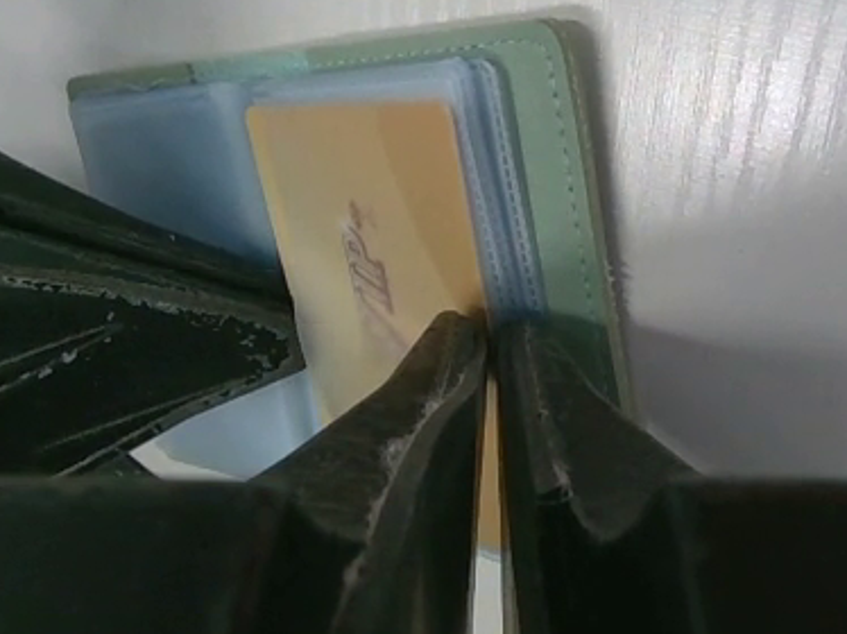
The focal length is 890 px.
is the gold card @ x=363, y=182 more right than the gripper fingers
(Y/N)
N

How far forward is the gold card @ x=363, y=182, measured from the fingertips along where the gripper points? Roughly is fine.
0.03 meters

